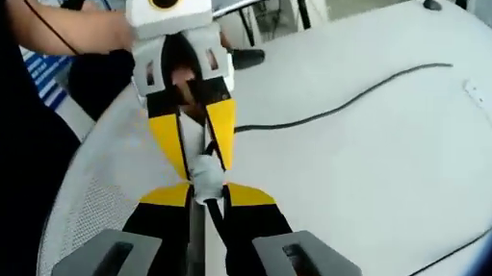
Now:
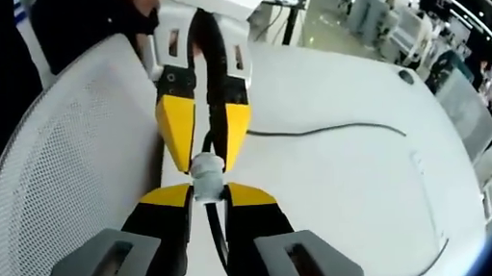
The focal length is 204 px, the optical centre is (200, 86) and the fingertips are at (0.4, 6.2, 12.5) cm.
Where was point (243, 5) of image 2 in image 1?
[197, 12]
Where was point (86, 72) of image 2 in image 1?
[113, 120]
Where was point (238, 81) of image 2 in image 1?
[215, 81]
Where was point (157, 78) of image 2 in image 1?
[146, 107]
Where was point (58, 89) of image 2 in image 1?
[92, 139]
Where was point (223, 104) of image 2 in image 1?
[205, 107]
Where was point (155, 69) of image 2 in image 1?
[141, 101]
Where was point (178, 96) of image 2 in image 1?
[161, 115]
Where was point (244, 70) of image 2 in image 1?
[219, 69]
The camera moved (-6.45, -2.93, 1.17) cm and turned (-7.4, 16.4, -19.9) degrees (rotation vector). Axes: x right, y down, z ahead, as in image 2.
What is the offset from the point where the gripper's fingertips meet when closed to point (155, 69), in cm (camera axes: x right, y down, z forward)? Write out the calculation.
Same point in image 1: (141, 101)
Lens distortion: small
With the camera's turn undone = (141, 101) rotated by (7.4, -16.4, 19.9) degrees = (73, 40)
Disparity in x = 73 − 155 = -82 px
Pixels from centre = 73 − 200 = -127 px
Depth = (focal length × move right − pixels from centre × move ahead) ÷ disparity = (204 × (-6.45) − (-127) × 1.17) ÷ (-82) = (-1315.8 − (-148.59)) ÷ (-82) = -1167.21 ÷ (-82) = 14.2 cm
Right of the camera = (x − centre x) × depth ÷ focal length = (155 − 200) × 14.2 ÷ 204 = -3.1 cm
Down from the camera = (y − centre y) × depth ÷ focal length = (69 − 86) × 14.2 ÷ 204 = -1.2 cm
From the fingertips = (right, down, depth) − fingertips = (-3.1, -1.2, 14.2) − (0.4, 6.2, 12.5) = (-3.5, -7.4, 1.7) cm
Between the fingers? no
